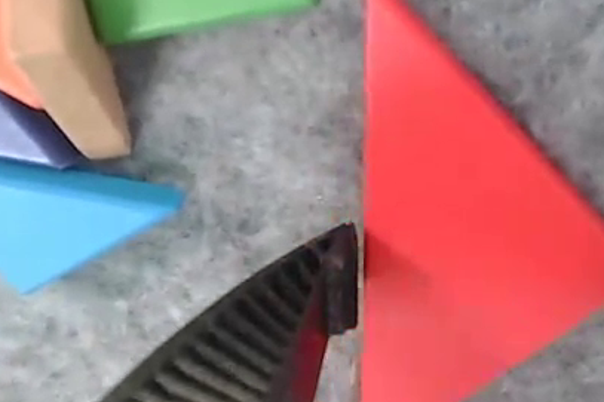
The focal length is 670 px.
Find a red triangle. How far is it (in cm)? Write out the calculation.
Location: (491, 258)
Edges: (365, 220), (602, 223)
Span in pixels = sqrt((602 - 365)^2 + (223 - 220)^2) = 237 px
Physical span: about 4.2 cm
Distance = focal length * physical span / span in pixels = 670 * 4.2 / 237 = 11.9 cm
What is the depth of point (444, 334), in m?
0.124
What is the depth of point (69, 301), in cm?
13.3
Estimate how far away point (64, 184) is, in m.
0.117
